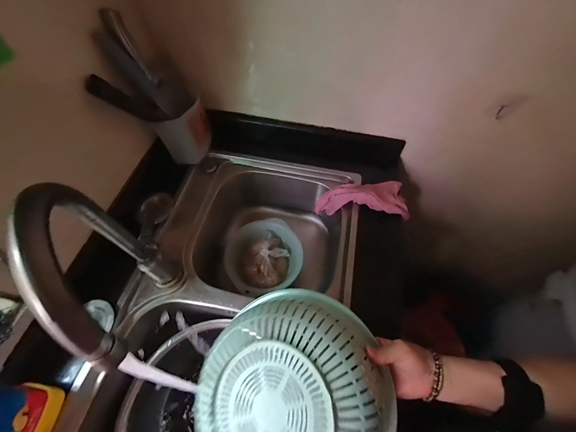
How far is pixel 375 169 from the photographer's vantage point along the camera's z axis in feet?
2.248

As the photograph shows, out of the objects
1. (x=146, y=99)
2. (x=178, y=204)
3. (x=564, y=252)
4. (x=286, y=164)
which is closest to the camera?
(x=146, y=99)

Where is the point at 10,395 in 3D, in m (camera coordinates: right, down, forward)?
(-0.360, 0.232, 0.332)

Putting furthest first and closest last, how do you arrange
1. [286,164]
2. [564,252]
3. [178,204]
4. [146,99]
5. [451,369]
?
[564,252] > [286,164] > [178,204] > [146,99] > [451,369]

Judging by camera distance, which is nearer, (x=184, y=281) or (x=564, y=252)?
(x=184, y=281)

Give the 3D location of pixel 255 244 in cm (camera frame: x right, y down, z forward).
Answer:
(-8.7, 7.5, 68.6)

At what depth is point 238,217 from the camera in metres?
0.695

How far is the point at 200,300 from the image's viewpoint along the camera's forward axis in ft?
1.633

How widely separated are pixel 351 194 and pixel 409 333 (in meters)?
0.680

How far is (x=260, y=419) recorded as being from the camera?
0.290 metres

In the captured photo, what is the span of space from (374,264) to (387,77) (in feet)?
2.159

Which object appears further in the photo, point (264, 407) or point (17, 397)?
point (17, 397)

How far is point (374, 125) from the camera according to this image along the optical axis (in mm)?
715

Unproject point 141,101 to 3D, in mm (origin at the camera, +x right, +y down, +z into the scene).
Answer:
(-290, -226, 508)

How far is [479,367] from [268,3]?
72.3 centimetres

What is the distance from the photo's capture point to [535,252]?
102.5 cm

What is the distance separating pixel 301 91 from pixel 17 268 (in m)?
0.627

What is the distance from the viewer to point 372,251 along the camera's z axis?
39.59 inches

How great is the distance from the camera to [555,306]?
27.43 inches

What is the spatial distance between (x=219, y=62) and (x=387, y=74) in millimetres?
410

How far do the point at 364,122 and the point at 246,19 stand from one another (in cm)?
38.1

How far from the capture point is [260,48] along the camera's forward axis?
599 mm

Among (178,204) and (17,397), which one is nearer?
(17,397)
